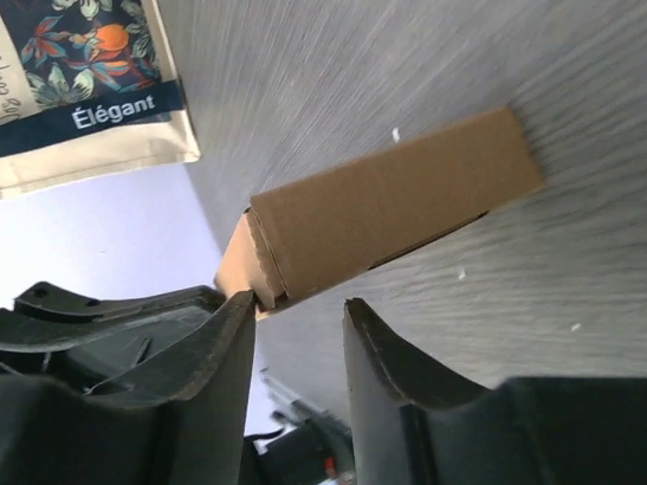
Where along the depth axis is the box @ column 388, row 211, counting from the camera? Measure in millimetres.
It's about 114 mm away.
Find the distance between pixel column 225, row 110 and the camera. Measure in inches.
Roughly 15.8 in.
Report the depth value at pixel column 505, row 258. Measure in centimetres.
15.9 cm.
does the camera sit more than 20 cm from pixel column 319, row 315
yes
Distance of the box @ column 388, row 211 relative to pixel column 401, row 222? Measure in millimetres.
4 mm
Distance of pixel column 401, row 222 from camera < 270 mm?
yes
